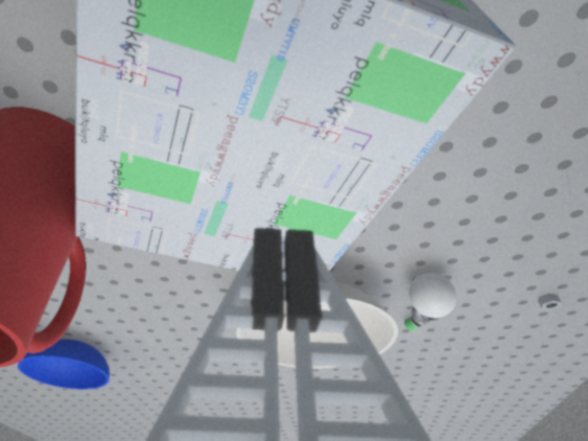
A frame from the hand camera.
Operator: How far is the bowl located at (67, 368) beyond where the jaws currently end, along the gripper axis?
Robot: 9.5 centimetres
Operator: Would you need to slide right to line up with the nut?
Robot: yes
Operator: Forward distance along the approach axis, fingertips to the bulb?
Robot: 7.9 centimetres
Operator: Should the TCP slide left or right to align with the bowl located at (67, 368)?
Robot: left
